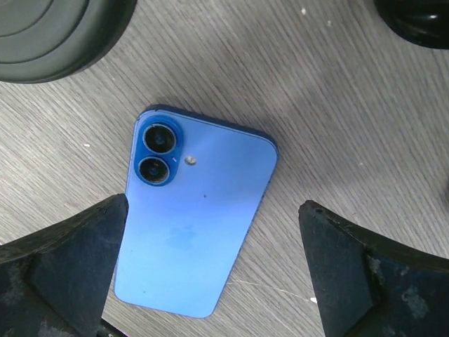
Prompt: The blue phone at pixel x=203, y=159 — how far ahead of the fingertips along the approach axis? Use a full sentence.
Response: To be level with the blue phone at pixel x=203, y=159, the gripper must still advance 2 cm.

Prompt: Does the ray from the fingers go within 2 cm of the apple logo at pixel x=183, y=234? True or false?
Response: false

